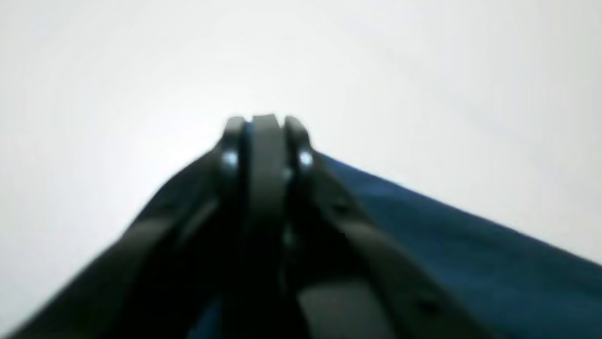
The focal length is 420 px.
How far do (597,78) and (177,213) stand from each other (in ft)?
1.094

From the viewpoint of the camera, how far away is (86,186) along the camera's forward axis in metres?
0.196

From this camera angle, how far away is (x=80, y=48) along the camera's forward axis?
0.234m

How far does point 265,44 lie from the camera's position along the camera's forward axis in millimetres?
266

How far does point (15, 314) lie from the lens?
164 mm

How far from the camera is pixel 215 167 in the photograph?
10.0 centimetres

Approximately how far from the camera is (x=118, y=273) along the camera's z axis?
0.065 metres

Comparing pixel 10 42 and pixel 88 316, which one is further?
pixel 10 42

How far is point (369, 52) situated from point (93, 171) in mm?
185

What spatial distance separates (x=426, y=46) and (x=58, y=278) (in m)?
0.261

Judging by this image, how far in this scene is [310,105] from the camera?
249 millimetres

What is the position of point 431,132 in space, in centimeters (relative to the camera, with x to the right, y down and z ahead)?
(7.6, -2.2, 25.9)

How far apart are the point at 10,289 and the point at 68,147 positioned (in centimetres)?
7.3

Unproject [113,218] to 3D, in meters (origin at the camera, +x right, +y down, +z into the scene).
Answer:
(-0.090, 0.023, 0.192)

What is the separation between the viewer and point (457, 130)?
0.264 m

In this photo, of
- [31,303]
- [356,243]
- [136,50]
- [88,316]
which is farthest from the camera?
[136,50]

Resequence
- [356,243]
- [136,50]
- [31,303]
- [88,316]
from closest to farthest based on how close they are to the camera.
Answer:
[88,316], [356,243], [31,303], [136,50]

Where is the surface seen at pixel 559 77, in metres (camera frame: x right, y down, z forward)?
(0.175, -0.063, 0.306)

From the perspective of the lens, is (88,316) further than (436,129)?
No

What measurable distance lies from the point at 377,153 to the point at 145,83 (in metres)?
0.138

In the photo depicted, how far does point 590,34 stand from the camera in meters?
0.337

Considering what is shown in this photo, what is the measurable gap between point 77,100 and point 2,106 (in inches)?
1.49

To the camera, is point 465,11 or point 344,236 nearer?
point 344,236
